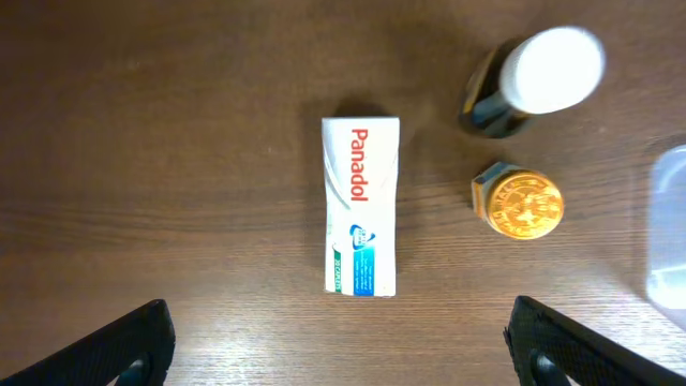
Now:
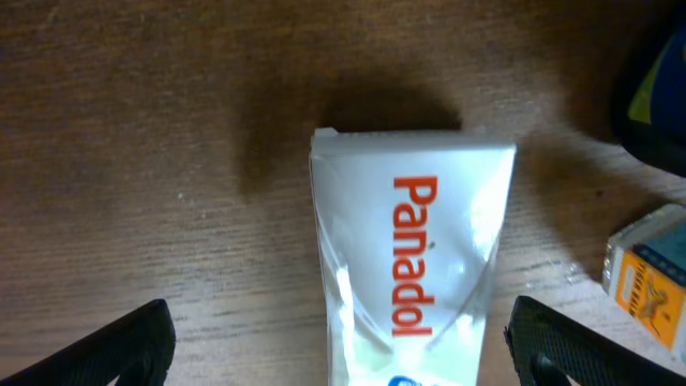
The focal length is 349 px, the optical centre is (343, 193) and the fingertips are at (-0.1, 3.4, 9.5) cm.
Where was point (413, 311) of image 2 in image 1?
[359, 188]
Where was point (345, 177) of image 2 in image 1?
[332, 128]
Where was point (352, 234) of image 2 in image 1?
[334, 152]
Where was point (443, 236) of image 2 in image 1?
[370, 153]
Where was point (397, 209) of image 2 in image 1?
[352, 142]
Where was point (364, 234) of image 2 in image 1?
[339, 152]
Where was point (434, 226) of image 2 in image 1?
[367, 149]
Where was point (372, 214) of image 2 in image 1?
[342, 143]
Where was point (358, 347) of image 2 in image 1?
[336, 207]
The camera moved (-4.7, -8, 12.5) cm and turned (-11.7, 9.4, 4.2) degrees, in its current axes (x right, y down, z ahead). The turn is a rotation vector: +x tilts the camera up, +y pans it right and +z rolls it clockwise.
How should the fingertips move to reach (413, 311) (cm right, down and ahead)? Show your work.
Match in image 1: (359, 188)
Lens distortion: small
Corrected for the turn = (359, 188) rotated by (11.7, -9.4, -4.2) degrees = (298, 116)
Parallax in y = 116 − 311 = -195 px
Pixels from centre = 116 − 193 = -77 px
Depth = (focal length × move down − pixels from centre × move ahead) / parallax = (349 × (-8) − (-77) × 12.5) / (-195) = (-2792 − (-962.5)) / (-195) = -1829.5 / (-195) = 9.4 cm
Right of the camera = (x − centre x) × depth / focal length = (413 − 343) × 9.4 / 349 = 1.9 cm
Down from the camera = (y − centre y) × depth / focal length = (311 − 193) × 9.4 / 349 = 3.2 cm
From the fingertips = (right, down, depth) − fingertips = (1.9, 3.2, 9.4) − (-0.1, 3.4, 9.5) = (2.0, -0.2, -0.1) cm
Between the fingers? yes
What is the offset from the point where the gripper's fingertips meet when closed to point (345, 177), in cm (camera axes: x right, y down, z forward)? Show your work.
Match in image 1: (332, 128)
Lens distortion: small
Corrected for the turn = (332, 128) rotated by (11.7, -9.4, -4.2) degrees = (263, 51)
Parallax in y = 51 − 177 = -126 px
Pixels from centre = 51 − 193 = -142 px
Depth = (focal length × move down − pixels from centre × move ahead) / parallax = (349 × (-8) − (-142) × 12.5) / (-126) = (-2792 − (-1775)) / (-126) = -1017 / (-126) = 8.1 cm
Right of the camera = (x − centre x) × depth / focal length = (345 − 343) × 8.1 / 349 = 0.0 cm
Down from the camera = (y − centre y) × depth / focal length = (177 − 193) × 8.1 / 349 = -0.4 cm
From the fingertips = (right, down, depth) − fingertips = (0.0, -0.4, 8.1) − (-0.1, 3.4, 9.5) = (0.1, -3.8, -1.4) cm
Between the fingers? no
